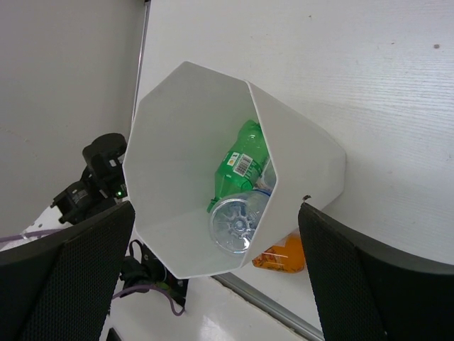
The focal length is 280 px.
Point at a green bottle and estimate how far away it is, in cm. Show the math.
Location: (238, 172)
Edge pixels: (222, 161), (255, 180)
Size in pixels = √((255 - 222)² + (180 - 161)²) = 38 px
True size ≈ 5.8 cm
Depth = focal length · true size / size in pixels = 280 · 5.8 / 38 = 42.7 cm
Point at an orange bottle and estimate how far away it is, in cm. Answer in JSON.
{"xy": [284, 257], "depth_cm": 46.1}
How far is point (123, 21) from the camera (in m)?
0.823
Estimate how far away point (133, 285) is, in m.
0.649
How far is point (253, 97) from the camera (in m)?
0.228
